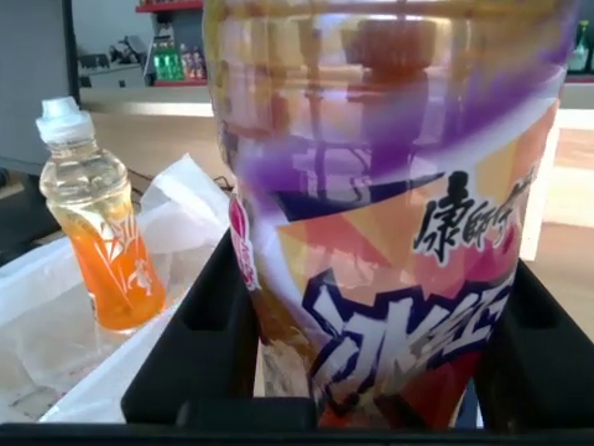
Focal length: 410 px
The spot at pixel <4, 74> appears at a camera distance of 59 cm.
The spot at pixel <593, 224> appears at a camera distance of 49 cm.
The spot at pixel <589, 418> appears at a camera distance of 6 cm.
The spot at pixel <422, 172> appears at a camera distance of 6 cm.
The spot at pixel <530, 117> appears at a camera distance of 6 cm.
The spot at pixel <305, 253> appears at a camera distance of 7 cm.
